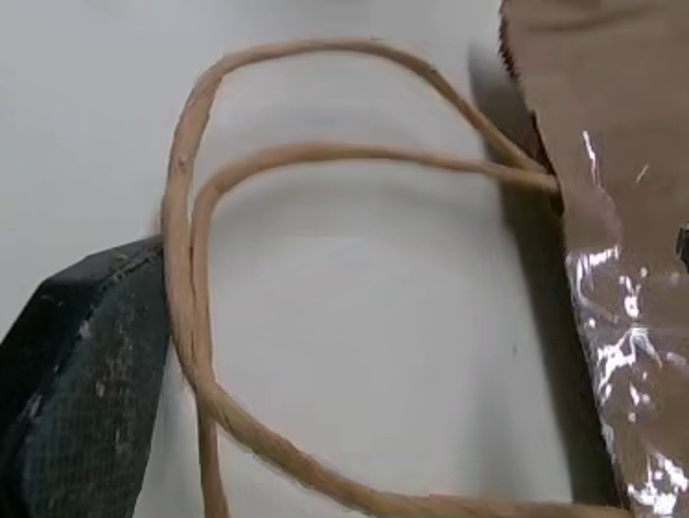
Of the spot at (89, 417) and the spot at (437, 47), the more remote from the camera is the spot at (437, 47).
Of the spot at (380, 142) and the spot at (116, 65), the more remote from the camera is the spot at (380, 142).
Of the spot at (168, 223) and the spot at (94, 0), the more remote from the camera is the spot at (94, 0).
